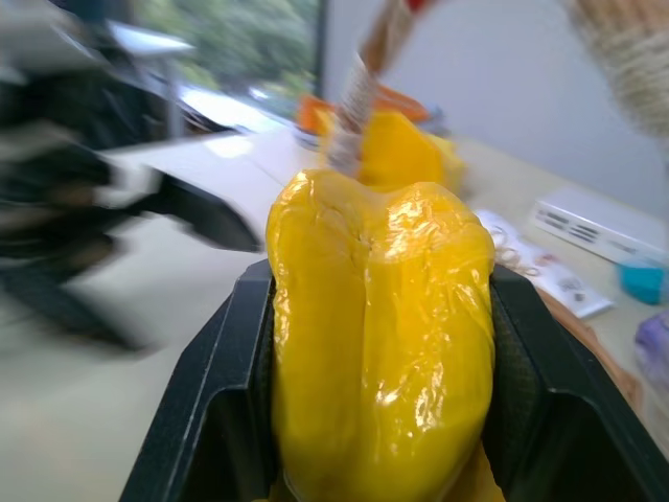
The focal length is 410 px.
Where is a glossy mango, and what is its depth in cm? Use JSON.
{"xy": [384, 349], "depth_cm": 6.4}
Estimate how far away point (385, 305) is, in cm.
6.9
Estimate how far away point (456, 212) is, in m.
0.084
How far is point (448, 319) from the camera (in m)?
0.064
